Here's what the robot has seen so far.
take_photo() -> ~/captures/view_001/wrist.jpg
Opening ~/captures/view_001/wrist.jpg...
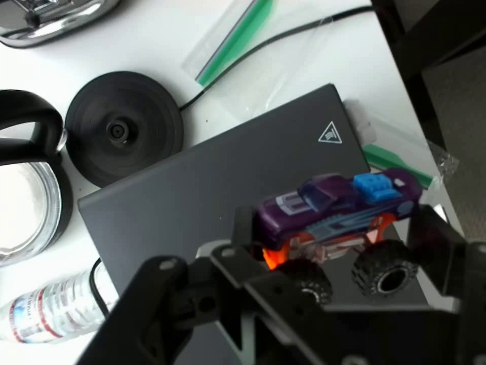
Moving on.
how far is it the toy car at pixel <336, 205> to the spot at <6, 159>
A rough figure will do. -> 37 cm
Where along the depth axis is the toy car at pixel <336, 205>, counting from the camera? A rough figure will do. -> 14 cm
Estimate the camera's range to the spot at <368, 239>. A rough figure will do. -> 15 cm
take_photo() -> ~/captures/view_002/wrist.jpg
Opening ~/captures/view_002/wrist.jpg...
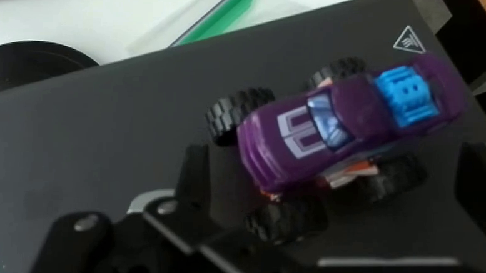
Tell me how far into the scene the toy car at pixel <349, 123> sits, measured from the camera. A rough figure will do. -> 13 cm
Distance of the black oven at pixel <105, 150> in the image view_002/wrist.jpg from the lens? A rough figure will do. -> 17 cm
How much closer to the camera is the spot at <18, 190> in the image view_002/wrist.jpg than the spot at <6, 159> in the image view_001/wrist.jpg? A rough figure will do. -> 22 cm
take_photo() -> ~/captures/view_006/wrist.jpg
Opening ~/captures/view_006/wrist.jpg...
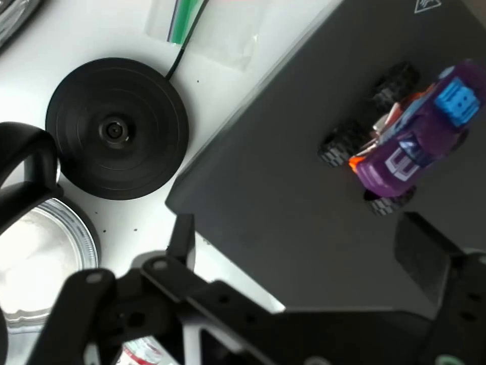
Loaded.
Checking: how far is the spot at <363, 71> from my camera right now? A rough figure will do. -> 22 cm
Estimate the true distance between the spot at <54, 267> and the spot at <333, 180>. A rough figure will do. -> 31 cm
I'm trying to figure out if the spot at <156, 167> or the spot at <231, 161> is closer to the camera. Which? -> The spot at <231, 161>
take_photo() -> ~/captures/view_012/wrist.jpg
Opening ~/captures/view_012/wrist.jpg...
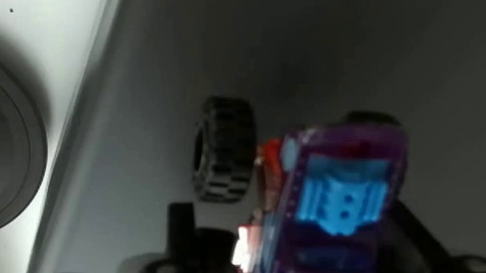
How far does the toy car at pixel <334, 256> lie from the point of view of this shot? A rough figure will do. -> 14 cm
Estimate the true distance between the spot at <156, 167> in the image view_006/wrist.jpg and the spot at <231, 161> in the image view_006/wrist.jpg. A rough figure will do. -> 19 cm
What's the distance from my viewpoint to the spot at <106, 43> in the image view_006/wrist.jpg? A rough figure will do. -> 38 cm
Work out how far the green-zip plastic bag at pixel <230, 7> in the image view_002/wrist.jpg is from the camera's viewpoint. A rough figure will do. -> 45 cm
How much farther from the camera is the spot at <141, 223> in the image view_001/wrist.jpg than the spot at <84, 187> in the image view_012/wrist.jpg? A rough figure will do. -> 8 cm
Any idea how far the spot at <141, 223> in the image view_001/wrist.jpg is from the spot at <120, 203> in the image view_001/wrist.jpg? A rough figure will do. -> 2 cm
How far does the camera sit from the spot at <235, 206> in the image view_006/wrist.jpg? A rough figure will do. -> 22 cm
